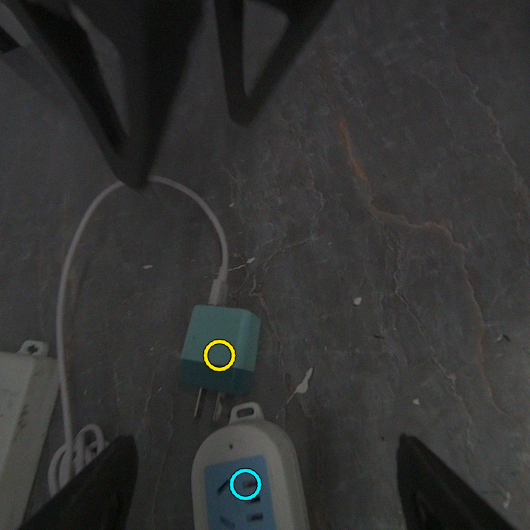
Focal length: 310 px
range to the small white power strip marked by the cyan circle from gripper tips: 0.071 meters
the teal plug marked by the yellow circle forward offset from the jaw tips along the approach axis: 0.078 meters
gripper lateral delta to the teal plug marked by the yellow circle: 0.025 meters to the left
